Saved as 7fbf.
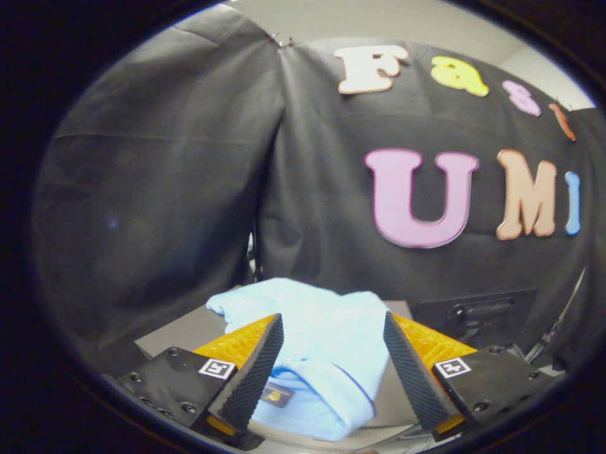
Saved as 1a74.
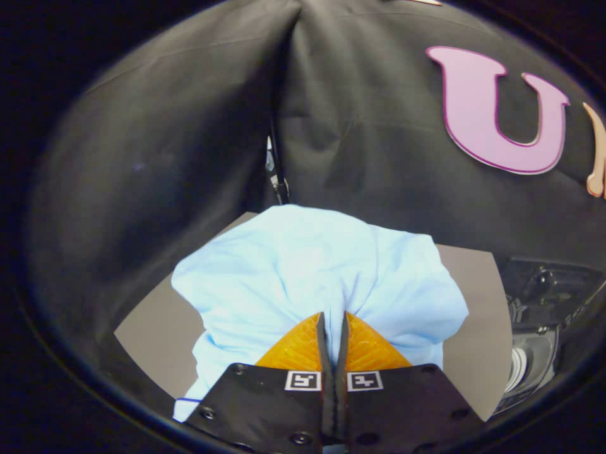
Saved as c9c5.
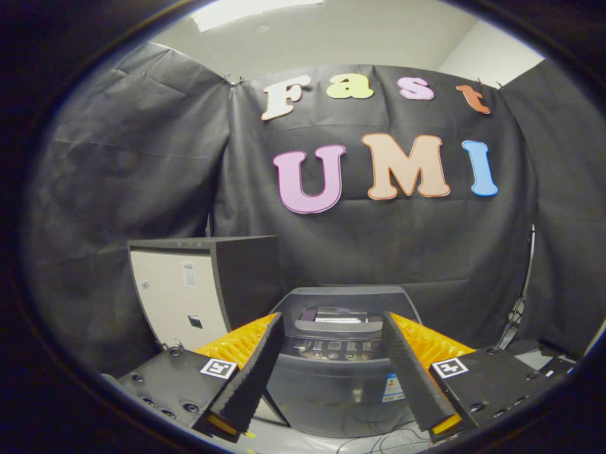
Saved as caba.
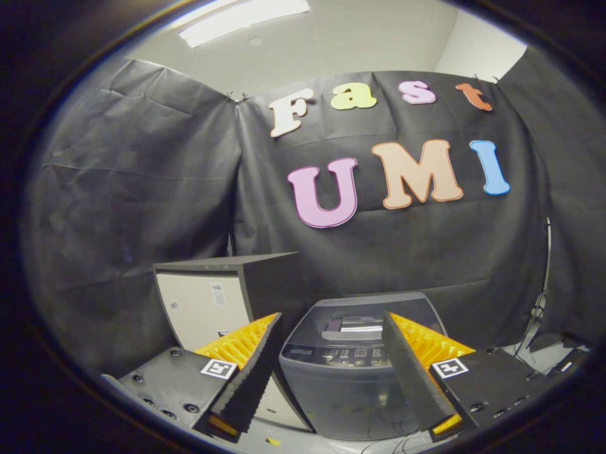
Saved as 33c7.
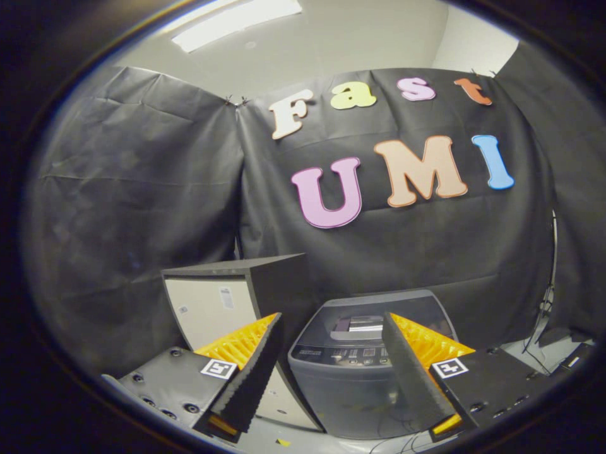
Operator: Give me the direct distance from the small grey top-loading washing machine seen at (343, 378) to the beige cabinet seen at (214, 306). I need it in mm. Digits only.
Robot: 335
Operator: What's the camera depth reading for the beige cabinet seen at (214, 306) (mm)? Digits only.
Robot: 425
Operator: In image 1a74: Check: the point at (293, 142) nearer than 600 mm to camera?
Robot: Yep.
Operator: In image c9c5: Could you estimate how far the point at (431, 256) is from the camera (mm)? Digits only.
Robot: 664
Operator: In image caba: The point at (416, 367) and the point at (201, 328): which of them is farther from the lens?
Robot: point at (201, 328)
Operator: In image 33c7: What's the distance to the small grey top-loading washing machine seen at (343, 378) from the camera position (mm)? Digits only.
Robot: 291
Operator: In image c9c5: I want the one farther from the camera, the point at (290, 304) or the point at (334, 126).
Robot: point at (334, 126)
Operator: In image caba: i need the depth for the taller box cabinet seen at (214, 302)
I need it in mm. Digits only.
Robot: 407
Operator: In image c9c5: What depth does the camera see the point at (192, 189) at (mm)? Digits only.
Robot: 774
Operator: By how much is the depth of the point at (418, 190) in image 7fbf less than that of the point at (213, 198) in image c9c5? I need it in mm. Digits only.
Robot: 428
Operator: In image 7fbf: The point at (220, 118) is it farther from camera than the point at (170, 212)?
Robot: Yep.
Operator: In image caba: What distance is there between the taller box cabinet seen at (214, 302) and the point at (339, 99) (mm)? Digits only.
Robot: 1091
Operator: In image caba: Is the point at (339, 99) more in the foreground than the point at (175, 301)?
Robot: Nope.
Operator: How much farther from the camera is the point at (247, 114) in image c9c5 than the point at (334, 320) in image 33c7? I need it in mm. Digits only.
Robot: 395
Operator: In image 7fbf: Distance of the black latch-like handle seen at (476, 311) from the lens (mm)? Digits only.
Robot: 271
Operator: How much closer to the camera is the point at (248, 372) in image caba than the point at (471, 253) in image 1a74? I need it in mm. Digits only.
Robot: 112
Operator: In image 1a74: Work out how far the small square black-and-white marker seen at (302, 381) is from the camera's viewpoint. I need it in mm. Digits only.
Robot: 56
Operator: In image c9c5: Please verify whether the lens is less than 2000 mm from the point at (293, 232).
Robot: Yep.
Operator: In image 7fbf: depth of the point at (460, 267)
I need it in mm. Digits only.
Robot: 439
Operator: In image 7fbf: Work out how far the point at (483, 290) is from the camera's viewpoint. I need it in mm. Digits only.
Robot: 413
